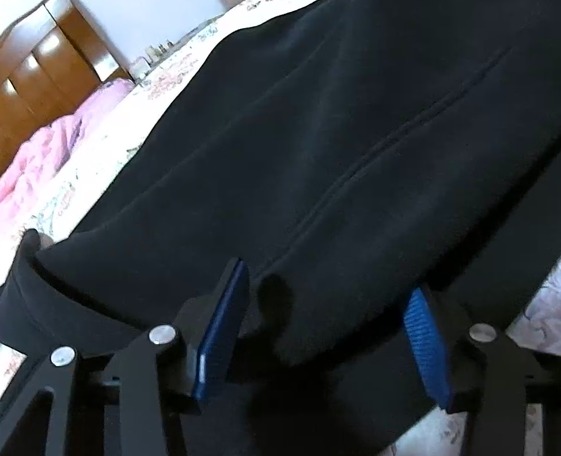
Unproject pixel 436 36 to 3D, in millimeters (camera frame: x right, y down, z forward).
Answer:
(80, -98, 152)

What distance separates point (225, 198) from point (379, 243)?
0.09m

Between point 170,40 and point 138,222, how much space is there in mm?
1720

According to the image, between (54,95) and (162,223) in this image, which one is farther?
(54,95)

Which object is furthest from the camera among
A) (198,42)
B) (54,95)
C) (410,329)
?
(54,95)

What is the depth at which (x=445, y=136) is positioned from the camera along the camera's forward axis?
11.9 centimetres

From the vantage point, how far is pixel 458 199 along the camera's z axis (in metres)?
0.11

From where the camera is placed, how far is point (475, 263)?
4.21 inches

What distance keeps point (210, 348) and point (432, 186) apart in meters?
0.09

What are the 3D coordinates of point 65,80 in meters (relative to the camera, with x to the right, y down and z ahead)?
(-0.992, -0.611, 1.292)

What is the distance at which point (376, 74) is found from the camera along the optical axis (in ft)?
0.49

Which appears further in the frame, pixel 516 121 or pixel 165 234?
pixel 165 234

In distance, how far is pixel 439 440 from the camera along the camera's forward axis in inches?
3.85

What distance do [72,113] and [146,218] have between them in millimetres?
1543

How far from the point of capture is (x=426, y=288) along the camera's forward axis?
0.10 meters

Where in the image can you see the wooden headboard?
[9,88]

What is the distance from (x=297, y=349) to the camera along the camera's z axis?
0.373ft

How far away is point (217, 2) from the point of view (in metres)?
1.54
